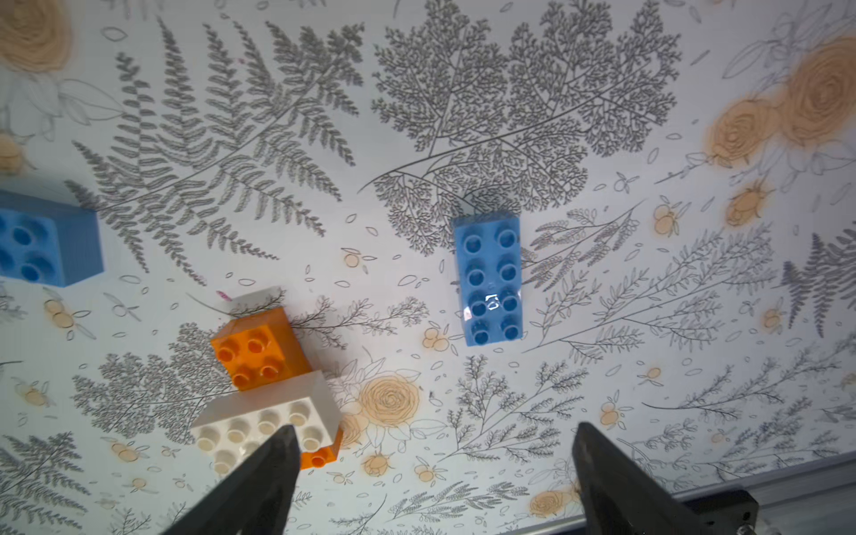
Numbering the items starting from the image's right edge, which gets number 1, the blue studded plastic brick seen at (486, 235) or the orange brick seen at (257, 348)?
A) the orange brick B) the blue studded plastic brick
=> B
If this image had been mistakenly mirrored left-to-right, on which side of the orange brick seen at (257, 348) would the blue studded plastic brick seen at (486, 235) appear, right or left?
A) right B) left
=> B
